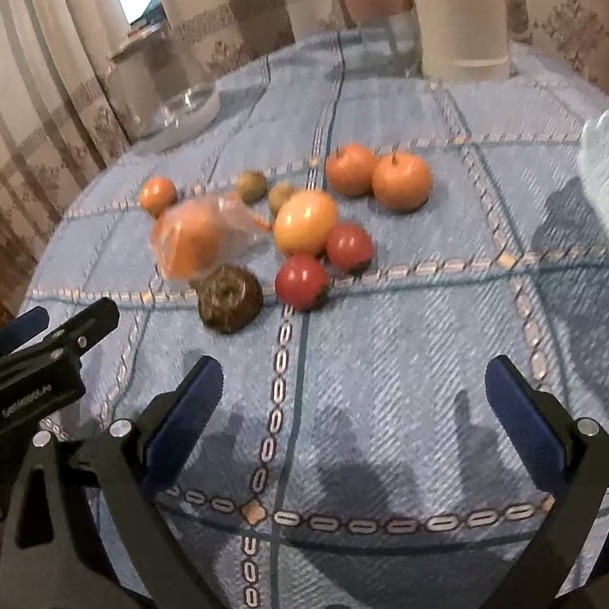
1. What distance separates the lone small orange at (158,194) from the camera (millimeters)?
The camera is 282 millimeters from the lone small orange at (158,194).
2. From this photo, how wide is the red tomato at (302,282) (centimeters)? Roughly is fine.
Around 3 centimeters across.
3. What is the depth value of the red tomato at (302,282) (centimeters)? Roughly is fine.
Looks like 17 centimeters.
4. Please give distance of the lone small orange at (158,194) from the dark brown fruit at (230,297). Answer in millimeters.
roughly 187 millimeters
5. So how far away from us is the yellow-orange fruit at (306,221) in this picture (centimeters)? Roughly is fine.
The camera is 19 centimeters from the yellow-orange fruit at (306,221).
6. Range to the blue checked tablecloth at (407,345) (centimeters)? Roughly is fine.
Around 15 centimeters.
